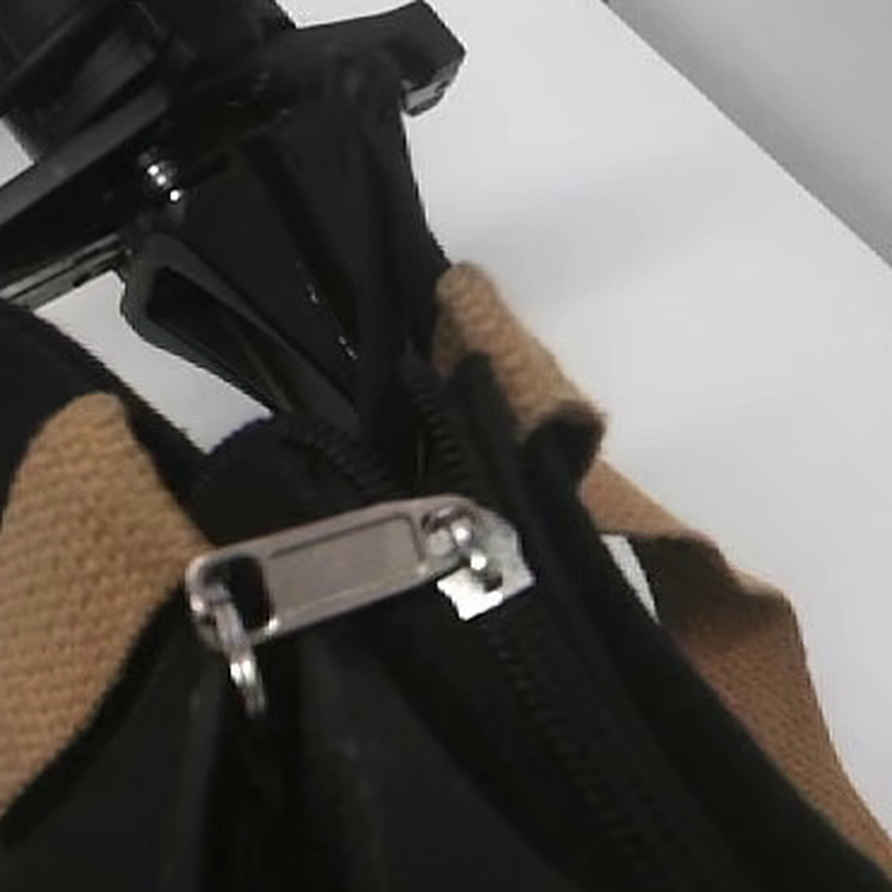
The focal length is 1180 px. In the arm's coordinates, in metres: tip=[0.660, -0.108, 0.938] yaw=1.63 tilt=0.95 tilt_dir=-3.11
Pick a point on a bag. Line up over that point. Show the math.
Bag: at (397, 816)
Where the gripper would land: (271, 734)
Error right in the image ~ 0.007 m
Error up in the image ~ -0.017 m
Image right, in the arm's axes = (cos(yaw), sin(yaw)) = (cos(1.63), sin(1.63)) = (-0.059, 0.998)
Image up, in the arm's axes = (-sin(yaw), cos(yaw)) = (-0.998, -0.059)
Move = error right * image right + error up * image up = 0.007 * (-0.059, 0.998) + (-0.017) * (-0.998, -0.059) = (0.017, 0.008) m
Target = tip + move = (0.660, -0.108) + (0.017, 0.008) = (0.677, -0.100) m
Distance to move = sqrt(0.017**2 + 0.008**2) = 0.019 m
Lined up to begin with (within 0.02 m)? 0.019 < 0.02, so yes
